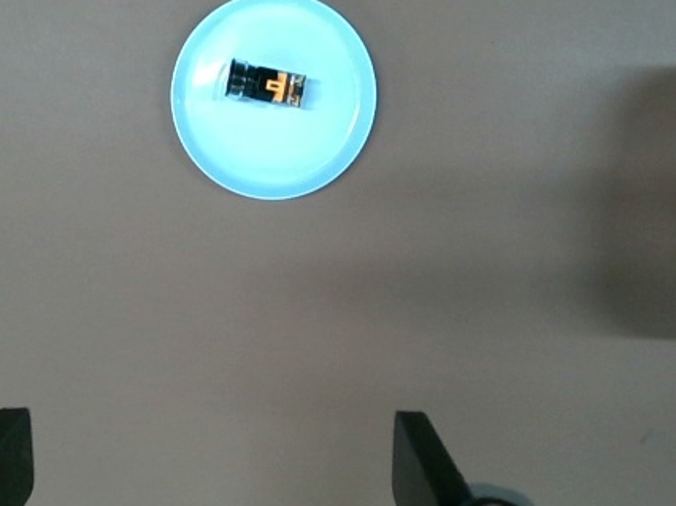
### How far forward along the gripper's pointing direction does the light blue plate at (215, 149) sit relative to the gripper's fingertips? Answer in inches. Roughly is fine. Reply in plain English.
Depth-wise, along the approach, the light blue plate at (215, 149) lies in front of the fingers by 17 in.

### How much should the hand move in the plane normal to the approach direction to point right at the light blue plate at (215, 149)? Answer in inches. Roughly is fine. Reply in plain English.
To line the gripper up with the light blue plate at (215, 149) in its own frame, it should move 1 in left and 3 in up.

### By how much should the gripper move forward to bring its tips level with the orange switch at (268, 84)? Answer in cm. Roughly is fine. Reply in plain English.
In the pointing direction, the distance still to close between the jaws and the orange switch at (268, 84) is 38 cm.

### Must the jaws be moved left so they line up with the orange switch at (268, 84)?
No.

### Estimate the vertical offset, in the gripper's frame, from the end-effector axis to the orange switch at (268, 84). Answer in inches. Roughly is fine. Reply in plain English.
The gripper's vertical error to the orange switch at (268, 84), expressed in its own frame, is 6 in up.

